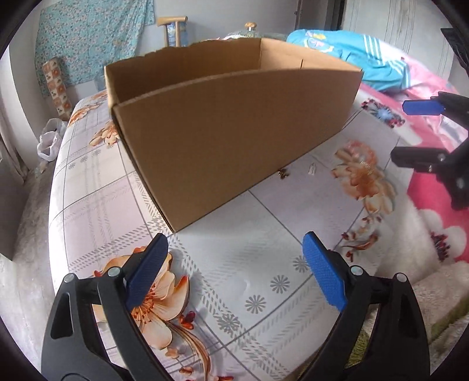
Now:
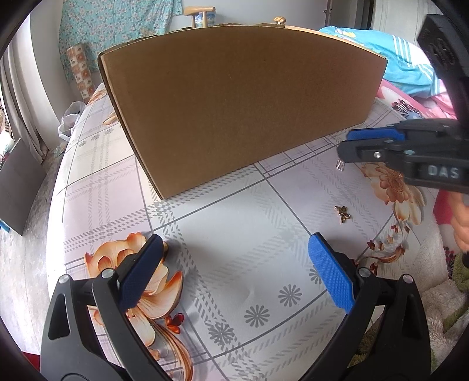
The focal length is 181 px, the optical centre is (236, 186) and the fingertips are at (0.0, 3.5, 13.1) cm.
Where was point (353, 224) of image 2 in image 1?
[327, 220]
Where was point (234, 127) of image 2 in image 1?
[232, 159]
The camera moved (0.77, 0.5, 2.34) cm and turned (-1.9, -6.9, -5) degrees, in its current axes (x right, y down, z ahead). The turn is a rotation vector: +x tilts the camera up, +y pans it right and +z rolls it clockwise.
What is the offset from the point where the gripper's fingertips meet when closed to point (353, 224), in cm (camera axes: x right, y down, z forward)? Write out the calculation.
In image 1: (327, 220)
Lens distortion: too large to triangulate
Estimated depth ≈ 12.3 cm
Right of the camera ≈ 9.6 cm
Down from the camera ≈ 3.1 cm
From the fingertips = (right, down, depth) − fingertips = (9.6, 3.1, 12.3) − (0.0, 3.5, 13.1) = (9.6, -0.4, -0.8) cm
Between the fingers? no
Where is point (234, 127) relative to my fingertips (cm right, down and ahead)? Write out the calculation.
In image 1: (232, 159)
Lens distortion: too large to triangulate
Estimated depth ≈ 11.6 cm
Right of the camera ≈ -0.1 cm
Down from the camera ≈ -4.0 cm
From the fingertips = (right, down, depth) − fingertips = (-0.1, -4.0, 11.6) − (0.0, 3.5, 13.1) = (-0.1, -7.5, -1.5) cm
Between the fingers? no
